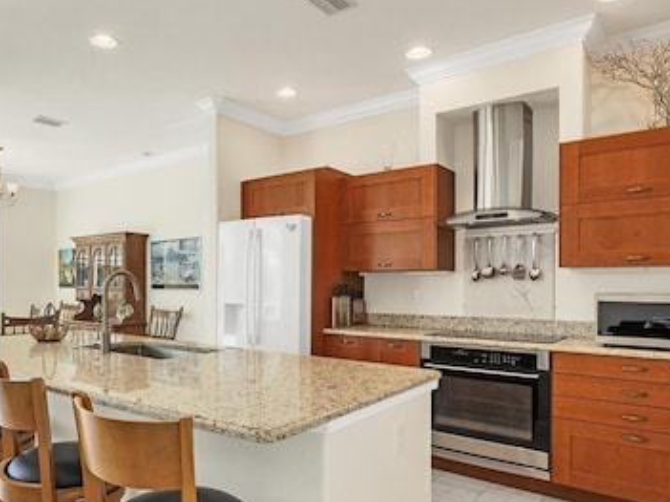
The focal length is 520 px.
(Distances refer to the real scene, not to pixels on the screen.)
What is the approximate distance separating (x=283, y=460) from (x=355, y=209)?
10.3 ft

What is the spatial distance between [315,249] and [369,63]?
1.46 m

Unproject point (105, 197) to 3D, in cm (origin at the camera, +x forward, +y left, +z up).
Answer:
(743, 344, 79)

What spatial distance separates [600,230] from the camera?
11.6ft

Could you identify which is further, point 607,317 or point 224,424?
point 607,317

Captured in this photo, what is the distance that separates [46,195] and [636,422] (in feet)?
26.7

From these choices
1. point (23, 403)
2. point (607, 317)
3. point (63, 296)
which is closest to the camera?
point (23, 403)

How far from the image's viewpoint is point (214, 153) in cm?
466

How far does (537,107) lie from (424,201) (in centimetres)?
105

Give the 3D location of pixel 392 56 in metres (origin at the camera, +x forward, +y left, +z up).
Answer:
(3.99, -0.38, 1.40)

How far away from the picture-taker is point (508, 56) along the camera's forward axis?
395 cm

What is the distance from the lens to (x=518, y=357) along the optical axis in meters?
3.45

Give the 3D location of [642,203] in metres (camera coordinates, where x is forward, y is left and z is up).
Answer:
(3.42, -1.76, 0.27)

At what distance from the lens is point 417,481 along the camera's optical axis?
214 cm

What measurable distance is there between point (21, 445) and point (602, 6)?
3.97 m

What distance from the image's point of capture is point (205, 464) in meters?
1.83

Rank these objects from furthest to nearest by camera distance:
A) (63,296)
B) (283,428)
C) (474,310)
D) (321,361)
1. (63,296)
2. (474,310)
3. (321,361)
4. (283,428)

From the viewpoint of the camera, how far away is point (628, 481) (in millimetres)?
3123

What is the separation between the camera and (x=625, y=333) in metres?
3.31

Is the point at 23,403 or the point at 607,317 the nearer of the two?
the point at 23,403

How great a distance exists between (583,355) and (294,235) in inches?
83.6

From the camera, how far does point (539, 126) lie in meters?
4.22

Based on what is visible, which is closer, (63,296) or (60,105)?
(60,105)
